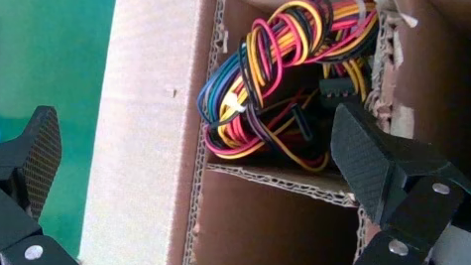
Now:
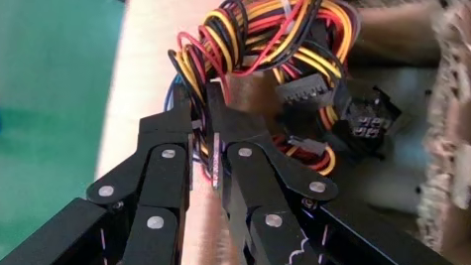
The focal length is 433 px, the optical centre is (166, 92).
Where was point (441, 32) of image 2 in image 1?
[380, 2]
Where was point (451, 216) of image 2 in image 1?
hidden
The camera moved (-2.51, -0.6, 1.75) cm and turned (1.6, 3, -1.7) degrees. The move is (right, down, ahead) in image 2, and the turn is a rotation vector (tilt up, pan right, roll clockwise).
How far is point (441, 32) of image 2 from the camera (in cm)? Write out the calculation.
Same point in image 1: (380, 2)
Lens distortion: small
With the camera's turn undone = (380, 2) rotated by (-1.6, -3, 1.7) degrees = (354, 22)
Parallax in x = 354 - 441 = -87 px
Pixels from centre = 354 - 166 = 188 px
Depth = (focal length · move right - pixels from centre · move ahead) / parallax = (433 · (-2.51) - 188 · 1.75) / (-87) = (-1086.83 - 329) / (-87) = -1415.83 / (-87) = 16.3 cm
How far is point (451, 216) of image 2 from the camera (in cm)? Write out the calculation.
Same point in image 1: hidden, so can't triangulate
Estimated depth ≈ 15.1 cm
